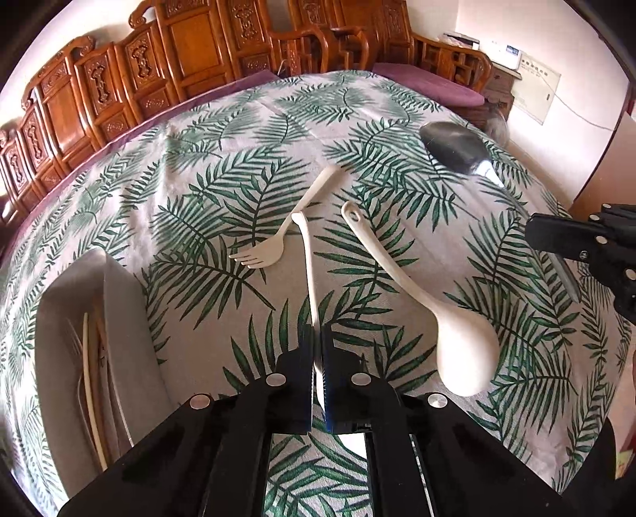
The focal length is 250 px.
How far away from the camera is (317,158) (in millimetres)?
248

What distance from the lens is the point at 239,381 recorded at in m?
0.139

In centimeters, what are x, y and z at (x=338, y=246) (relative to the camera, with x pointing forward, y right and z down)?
(18.8, 1.6, -1.9)

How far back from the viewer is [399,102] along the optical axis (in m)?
0.345

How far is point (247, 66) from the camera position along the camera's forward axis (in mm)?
769

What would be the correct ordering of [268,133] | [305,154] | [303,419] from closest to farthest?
1. [303,419]
2. [305,154]
3. [268,133]

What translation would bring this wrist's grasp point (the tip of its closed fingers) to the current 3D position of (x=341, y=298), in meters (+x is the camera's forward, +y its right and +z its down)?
(0.035, 0.017, -0.016)

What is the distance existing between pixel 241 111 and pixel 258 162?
7.25 inches

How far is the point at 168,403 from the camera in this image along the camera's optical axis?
12.7cm

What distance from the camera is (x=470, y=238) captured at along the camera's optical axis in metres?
0.188

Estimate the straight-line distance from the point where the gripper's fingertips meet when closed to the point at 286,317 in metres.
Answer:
0.037

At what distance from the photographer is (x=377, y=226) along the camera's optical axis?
0.646 ft

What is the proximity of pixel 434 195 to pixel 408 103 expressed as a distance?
269mm

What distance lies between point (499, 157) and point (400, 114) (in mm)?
170

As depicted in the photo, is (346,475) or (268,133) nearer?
(346,475)

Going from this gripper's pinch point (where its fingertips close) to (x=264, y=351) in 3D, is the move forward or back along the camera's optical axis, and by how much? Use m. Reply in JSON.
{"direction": "forward", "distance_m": 0.019}

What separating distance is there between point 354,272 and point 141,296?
0.178m

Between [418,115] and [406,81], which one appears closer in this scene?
[418,115]

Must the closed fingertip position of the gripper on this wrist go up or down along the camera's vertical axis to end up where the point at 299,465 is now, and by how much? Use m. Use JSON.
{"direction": "down", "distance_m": 0.081}

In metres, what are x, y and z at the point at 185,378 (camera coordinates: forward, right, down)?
(0.139, -0.091, 0.074)

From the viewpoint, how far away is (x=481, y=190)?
221 millimetres

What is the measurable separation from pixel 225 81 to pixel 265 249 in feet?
3.532

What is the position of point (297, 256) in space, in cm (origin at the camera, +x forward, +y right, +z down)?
(18.5, -1.6, -1.1)

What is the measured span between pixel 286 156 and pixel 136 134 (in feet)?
2.819

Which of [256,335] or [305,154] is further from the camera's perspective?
[305,154]

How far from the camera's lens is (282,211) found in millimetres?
209

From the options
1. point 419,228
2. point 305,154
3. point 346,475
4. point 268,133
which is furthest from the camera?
point 268,133
